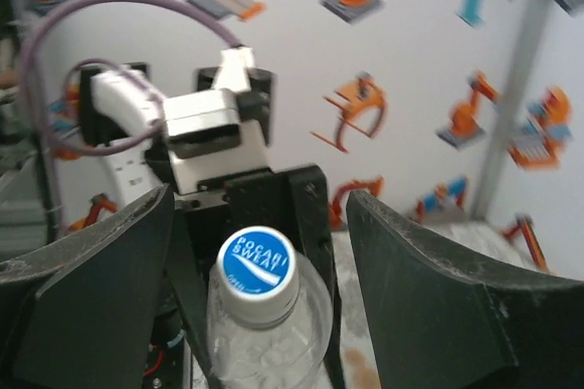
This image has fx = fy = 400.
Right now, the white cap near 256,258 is 23 mm from the gripper tips.
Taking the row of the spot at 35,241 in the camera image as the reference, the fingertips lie above it.
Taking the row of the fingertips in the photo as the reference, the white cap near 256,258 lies below it.
